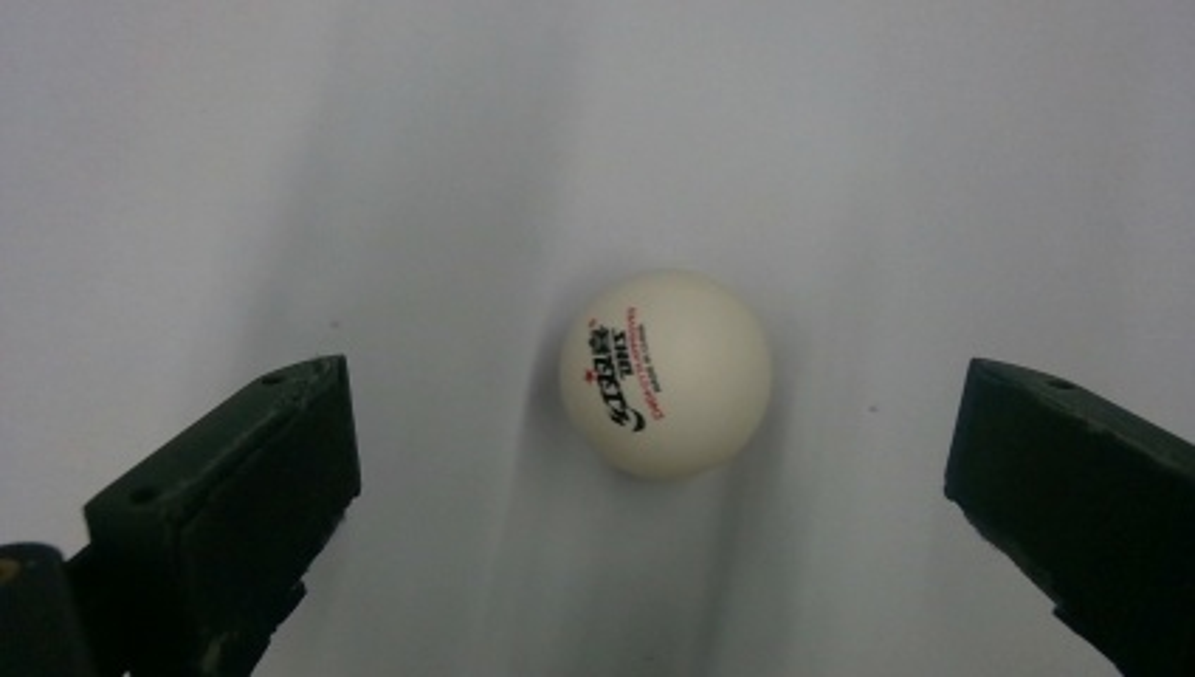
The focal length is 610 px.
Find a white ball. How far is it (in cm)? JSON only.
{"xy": [666, 359], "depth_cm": 10.6}
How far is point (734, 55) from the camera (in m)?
0.154
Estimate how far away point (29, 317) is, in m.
0.163
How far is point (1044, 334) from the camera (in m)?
0.139
